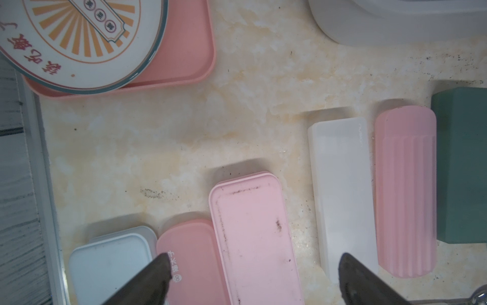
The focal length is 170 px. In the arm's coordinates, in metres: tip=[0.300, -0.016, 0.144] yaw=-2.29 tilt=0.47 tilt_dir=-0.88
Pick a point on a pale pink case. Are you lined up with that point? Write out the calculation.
Pale pink case: pixel (188, 242)
Spot straight below the gripper: (241, 204)
Offset right in the image ≈ -0.065 m
Offset up in the image ≈ -0.045 m
Image right, in the arm's axes = (cos(yaw), sin(yaw)) = (cos(-2.29), sin(-2.29)) = (-0.659, -0.752)
Image up, in the arm's axes = (-sin(yaw), cos(yaw)) = (0.752, -0.659)
Move = offset right × image right + offset up × image up = -0.065 × (-0.659, -0.752) + (-0.045) × (0.752, -0.659) = (0.009, 0.079) m
Goal = tip + move = (0.300, -0.016) + (0.009, 0.079) = (0.309, 0.063) m
Length of the move = √(0.009² + 0.079²) = 0.080 m
Lined up (within 0.02 m)? 0.080 ≥ 0.02, so no
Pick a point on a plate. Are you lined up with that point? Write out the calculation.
Plate: pixel (82, 46)
Spot straight below the gripper: (241, 204)
Offset right in the image ≈ -0.184 m
Offset up in the image ≈ 0.175 m
Image right, in the arm's axes = (cos(yaw), sin(yaw)) = (cos(-2.29), sin(-2.29)) = (-0.659, -0.752)
Image up, in the arm's axes = (-sin(yaw), cos(yaw)) = (0.752, -0.659)
Move = offset right × image right + offset up × image up = -0.184 × (-0.659, -0.752) + 0.175 × (0.752, -0.659) = (0.253, 0.023) m
Goal = tip + move = (0.300, -0.016) + (0.253, 0.023) = (0.553, 0.007) m
Length of the move = √(0.253² + 0.023²) = 0.254 m
Lined up (within 0.02 m)? 0.254 ≥ 0.02, so no
